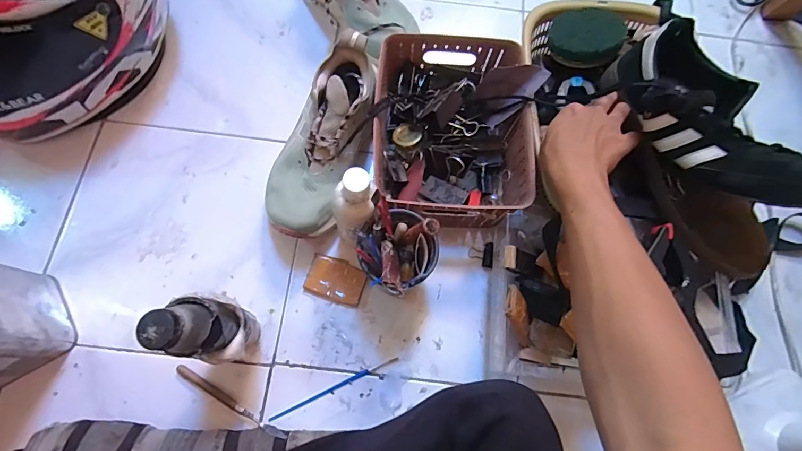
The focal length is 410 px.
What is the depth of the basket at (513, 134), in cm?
54.9
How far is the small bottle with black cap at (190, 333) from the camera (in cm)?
41.3
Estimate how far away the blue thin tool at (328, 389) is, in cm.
49.4
